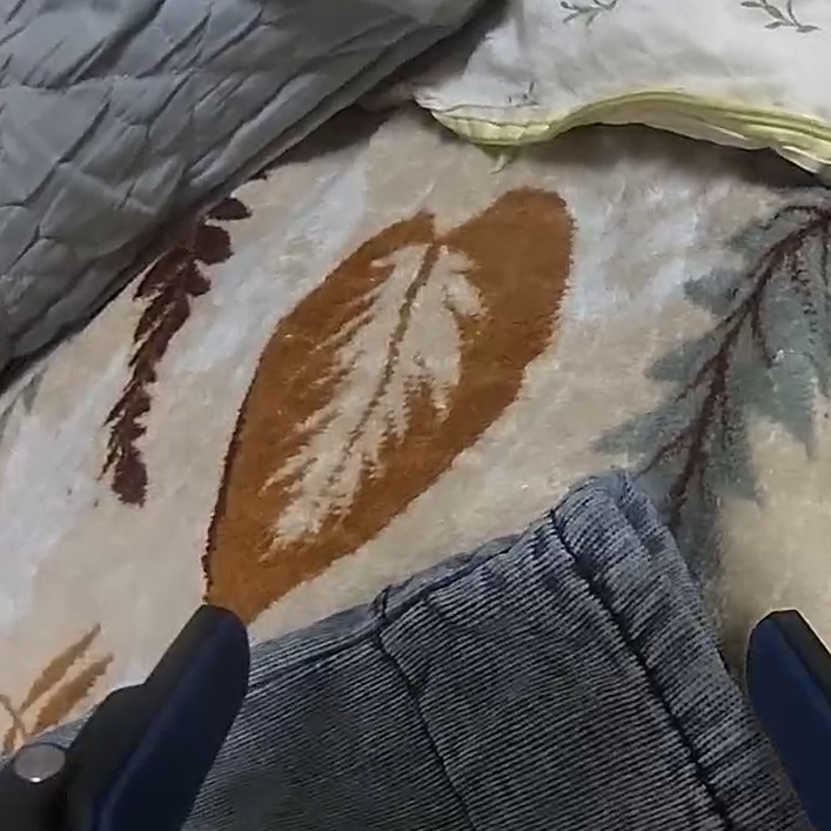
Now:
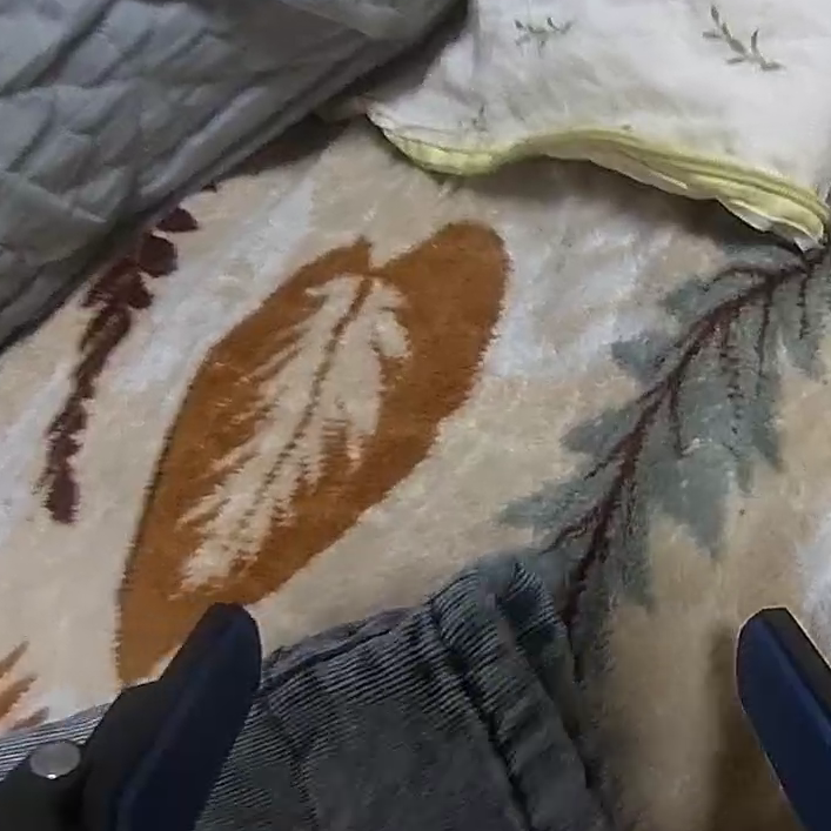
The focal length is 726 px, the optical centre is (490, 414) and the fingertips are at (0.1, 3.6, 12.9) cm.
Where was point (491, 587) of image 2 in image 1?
[610, 494]
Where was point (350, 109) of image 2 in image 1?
[396, 96]
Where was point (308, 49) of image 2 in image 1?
[358, 36]
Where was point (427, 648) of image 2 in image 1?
[551, 558]
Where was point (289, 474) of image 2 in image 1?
[375, 429]
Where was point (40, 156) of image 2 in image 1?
[94, 147]
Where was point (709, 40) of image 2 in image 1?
[748, 8]
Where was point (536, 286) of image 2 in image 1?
[603, 240]
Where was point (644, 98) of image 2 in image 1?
[693, 62]
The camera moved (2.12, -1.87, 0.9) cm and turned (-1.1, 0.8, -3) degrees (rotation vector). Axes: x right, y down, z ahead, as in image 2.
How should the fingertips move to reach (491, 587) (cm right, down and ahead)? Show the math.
In image 1: (610, 494)
Lens distortion: small
Without the rotation = (610, 494) rotated by (1.1, -0.8, 3) degrees = (595, 486)
Parallax in x = 595 − 491 = 104 px
Pixels from centre = 595 − 490 = 105 px
Depth = (focal length × move right − pixels from centre × move ahead) / parallax = (726 × 2.12 − 105 × 0.9) / 104 = (1539.12 − 94.5) / 104 = 1444.62 / 104 = 13.9 cm
Right of the camera = (x − centre x) × depth / focal length = (491 − 490) × 13.9 / 726 = 0.0 cm
Down from the camera = (y − centre y) × depth / focal length = (587 − 414) × 13.9 / 726 = 3.3 cm
Offset = (right, down, depth) − fingertips = (0.0, 3.3, 13.9) − (0.1, 3.6, 12.9) = (-0.1, -0.3, 1.0) cm
Between the fingers? maybe
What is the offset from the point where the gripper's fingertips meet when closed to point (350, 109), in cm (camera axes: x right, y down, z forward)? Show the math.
In image 1: (396, 96)
Lens distortion: too large to triangulate
Depth by eye ≈ 28.4 cm
Right of the camera ≈ -5.9 cm
Down from the camera ≈ -12.9 cm
Offset = (right, down, depth) − fingertips = (-5.9, -12.9, 28.4) − (0.1, 3.6, 12.9) = (-6.0, -16.5, 15.5) cm
Between the fingers? no
